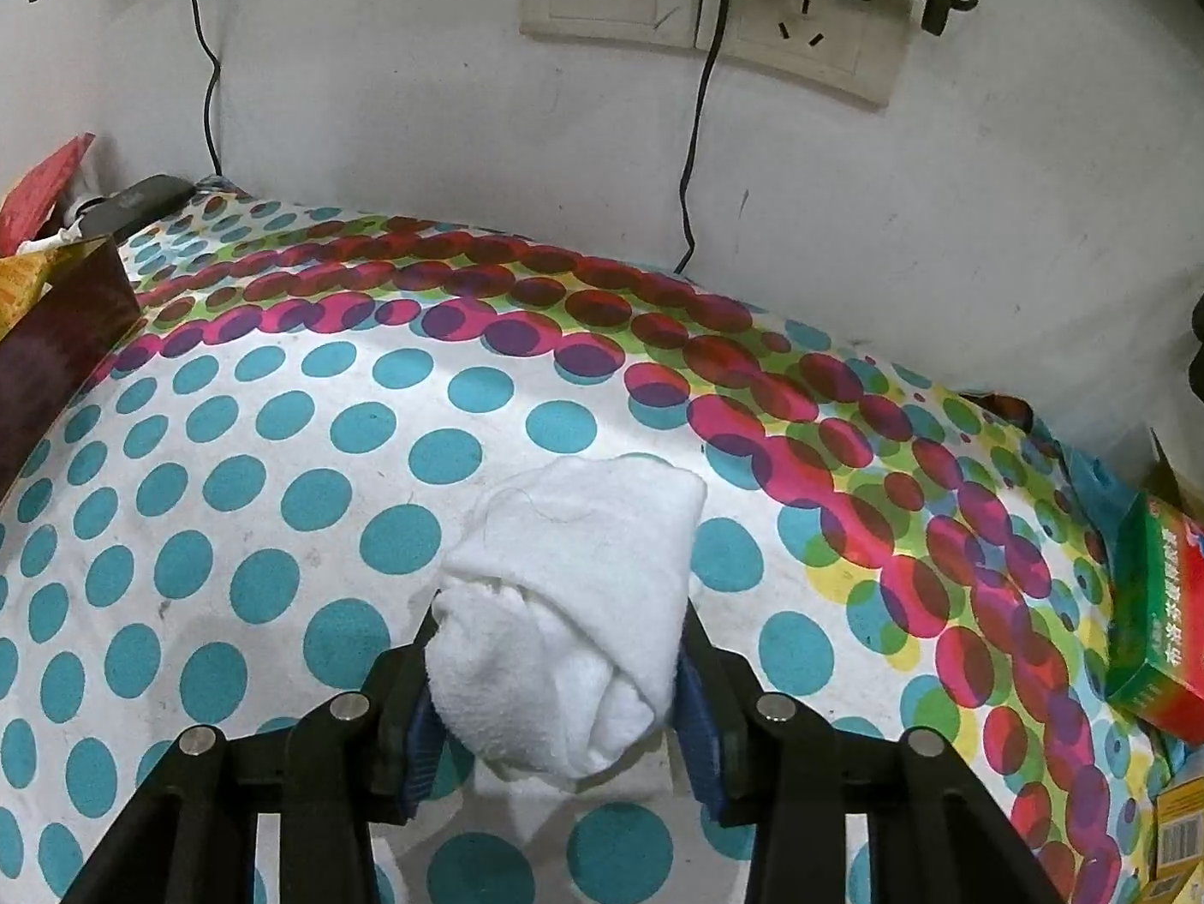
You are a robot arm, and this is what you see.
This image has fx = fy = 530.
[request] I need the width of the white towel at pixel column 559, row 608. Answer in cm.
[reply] 4.5 cm
